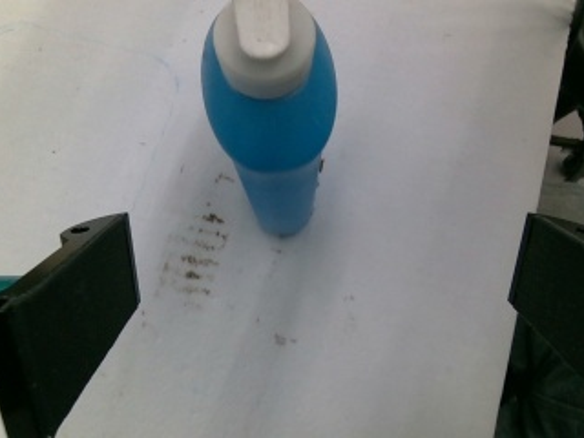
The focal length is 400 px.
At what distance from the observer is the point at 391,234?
0.304m

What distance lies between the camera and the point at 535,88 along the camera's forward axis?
330 mm

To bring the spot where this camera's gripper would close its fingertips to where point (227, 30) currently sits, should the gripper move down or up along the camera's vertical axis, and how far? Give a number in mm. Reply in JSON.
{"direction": "up", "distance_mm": 65}

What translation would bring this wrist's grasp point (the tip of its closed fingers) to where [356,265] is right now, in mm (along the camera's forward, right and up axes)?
(186, 40, -28)

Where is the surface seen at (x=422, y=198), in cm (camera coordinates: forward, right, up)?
(31.0, 10.2, 1.6)

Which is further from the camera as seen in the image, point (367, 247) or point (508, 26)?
point (508, 26)

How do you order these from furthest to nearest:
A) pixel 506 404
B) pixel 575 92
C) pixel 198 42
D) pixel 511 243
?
pixel 575 92
pixel 506 404
pixel 198 42
pixel 511 243

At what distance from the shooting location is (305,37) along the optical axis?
0.391 ft

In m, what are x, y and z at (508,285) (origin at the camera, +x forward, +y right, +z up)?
(0.298, 0.163, -0.050)

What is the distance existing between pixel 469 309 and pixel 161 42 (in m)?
0.327

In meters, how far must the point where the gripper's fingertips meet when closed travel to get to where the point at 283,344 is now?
0.193

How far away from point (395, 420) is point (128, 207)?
0.252m

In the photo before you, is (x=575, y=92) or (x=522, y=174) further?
(x=575, y=92)

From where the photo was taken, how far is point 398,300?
0.295 meters

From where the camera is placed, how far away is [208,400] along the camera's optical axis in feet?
0.916

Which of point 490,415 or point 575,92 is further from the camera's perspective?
point 575,92

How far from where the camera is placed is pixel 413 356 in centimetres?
28.7

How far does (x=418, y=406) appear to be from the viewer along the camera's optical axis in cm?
28.1

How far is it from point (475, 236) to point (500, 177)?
2.10 inches

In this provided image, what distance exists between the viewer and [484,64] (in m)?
0.334

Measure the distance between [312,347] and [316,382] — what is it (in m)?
0.024

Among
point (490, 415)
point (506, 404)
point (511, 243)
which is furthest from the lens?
point (506, 404)

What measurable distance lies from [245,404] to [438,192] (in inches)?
8.45

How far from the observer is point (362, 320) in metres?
0.292

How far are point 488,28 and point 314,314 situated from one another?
284 millimetres

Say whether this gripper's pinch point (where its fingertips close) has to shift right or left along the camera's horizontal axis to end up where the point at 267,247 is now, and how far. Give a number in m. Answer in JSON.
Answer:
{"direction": "left", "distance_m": 0.027}

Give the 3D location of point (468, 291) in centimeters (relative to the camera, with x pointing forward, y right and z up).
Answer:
(29.7, 13.2, -5.4)
